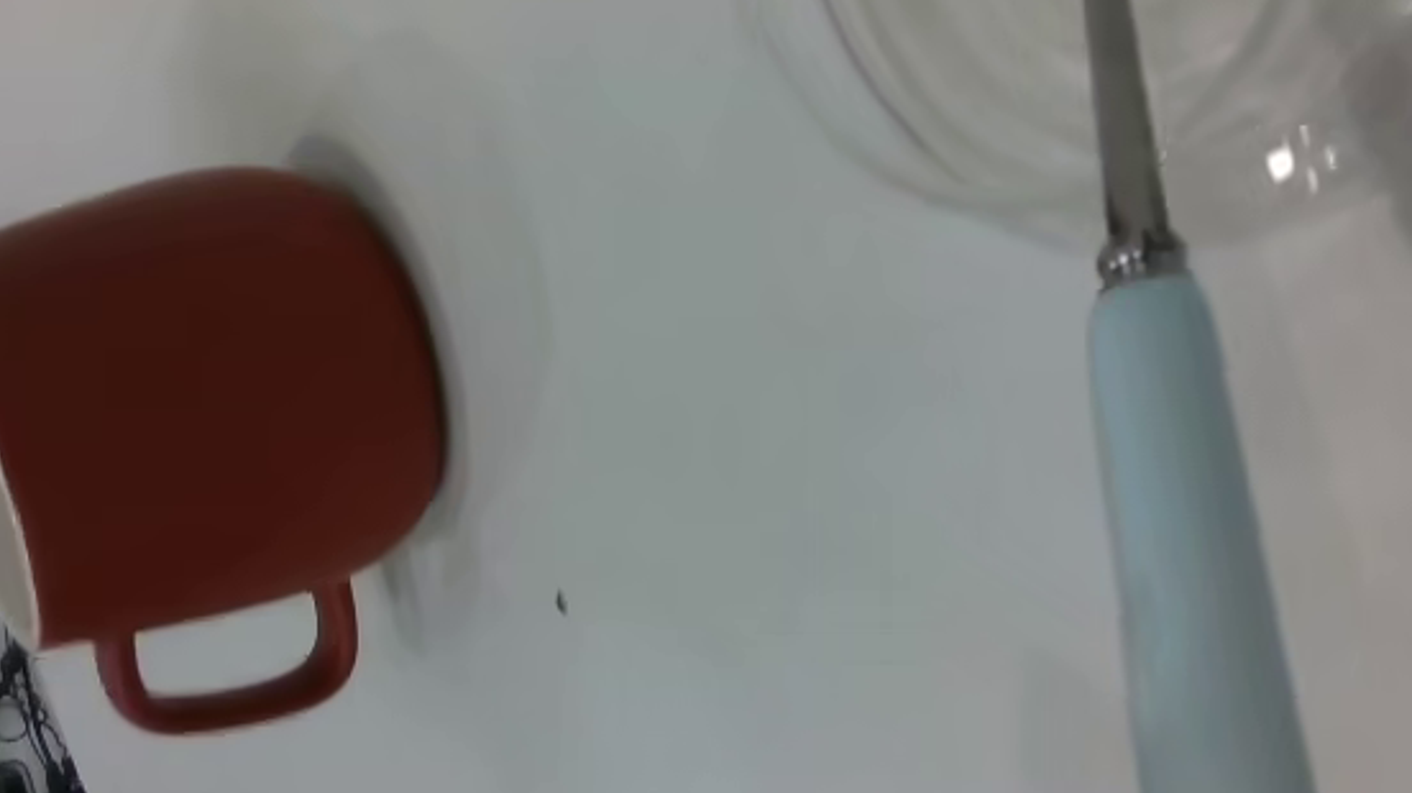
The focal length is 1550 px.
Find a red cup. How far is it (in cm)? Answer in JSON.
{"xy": [175, 377], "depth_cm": 28.8}
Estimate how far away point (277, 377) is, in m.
0.296
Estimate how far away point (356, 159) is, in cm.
32.4
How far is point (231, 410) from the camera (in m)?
0.292
